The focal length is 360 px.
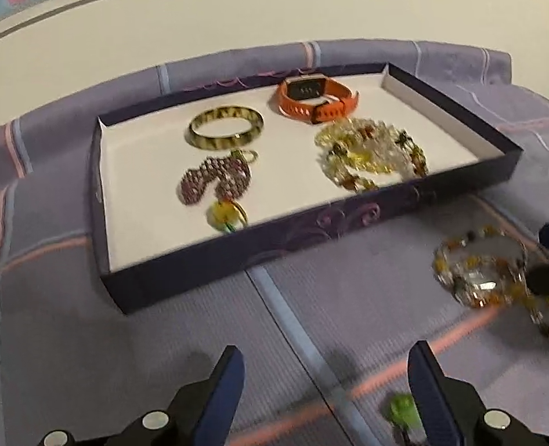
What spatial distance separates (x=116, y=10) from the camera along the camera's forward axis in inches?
11.31

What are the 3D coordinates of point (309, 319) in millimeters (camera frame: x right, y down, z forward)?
(16, 45, 163)

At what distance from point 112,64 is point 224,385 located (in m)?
0.347

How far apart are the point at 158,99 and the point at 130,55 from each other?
0.092 meters

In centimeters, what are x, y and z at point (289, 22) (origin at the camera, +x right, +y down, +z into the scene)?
(1.0, -23.6, 37.1)

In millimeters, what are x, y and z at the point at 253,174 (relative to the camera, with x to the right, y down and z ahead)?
(-15, -33, 245)

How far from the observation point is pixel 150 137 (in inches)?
11.37

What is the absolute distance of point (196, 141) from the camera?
0.885 feet

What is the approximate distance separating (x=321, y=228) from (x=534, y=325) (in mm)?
130

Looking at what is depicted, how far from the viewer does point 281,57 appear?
373 millimetres

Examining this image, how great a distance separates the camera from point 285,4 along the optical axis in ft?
1.165

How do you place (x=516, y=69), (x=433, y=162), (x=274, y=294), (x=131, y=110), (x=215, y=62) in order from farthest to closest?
(x=516, y=69) > (x=215, y=62) > (x=131, y=110) > (x=433, y=162) > (x=274, y=294)

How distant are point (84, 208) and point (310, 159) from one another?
0.169m

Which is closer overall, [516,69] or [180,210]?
[180,210]

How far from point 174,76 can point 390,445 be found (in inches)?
14.29

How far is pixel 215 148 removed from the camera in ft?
0.873

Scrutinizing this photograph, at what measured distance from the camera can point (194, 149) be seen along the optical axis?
0.270 meters

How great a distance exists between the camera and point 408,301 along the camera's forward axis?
0.167 meters

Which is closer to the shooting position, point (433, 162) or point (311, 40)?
point (433, 162)

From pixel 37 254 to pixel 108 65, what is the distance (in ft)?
0.717

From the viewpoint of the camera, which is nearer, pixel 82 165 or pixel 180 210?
pixel 180 210

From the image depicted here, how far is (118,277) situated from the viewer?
0.489 ft

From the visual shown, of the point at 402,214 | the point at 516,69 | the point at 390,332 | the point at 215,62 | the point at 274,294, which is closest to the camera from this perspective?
the point at 390,332
